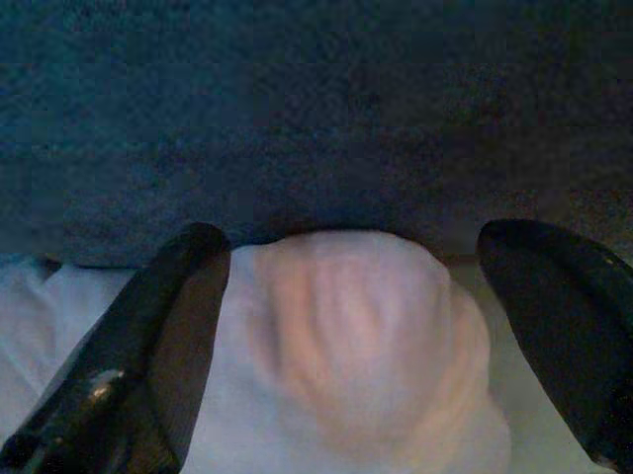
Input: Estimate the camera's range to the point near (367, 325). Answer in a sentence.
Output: The range from the camera to the point near (367, 325) is 115 millimeters.
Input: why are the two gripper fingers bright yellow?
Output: they aren't yellow, both gripper fingers are black.
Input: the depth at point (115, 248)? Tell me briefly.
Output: Measured from the camera, point (115, 248) is 145 millimeters away.
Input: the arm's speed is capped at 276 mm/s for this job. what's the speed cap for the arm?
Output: 276 mm/s
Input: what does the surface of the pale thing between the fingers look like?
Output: soft with folds and wrinkles
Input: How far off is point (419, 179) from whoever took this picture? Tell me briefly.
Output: The image puts point (419, 179) at a depth of 97 millimeters.
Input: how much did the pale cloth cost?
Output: i can't tell what the cloth cost from a photo.
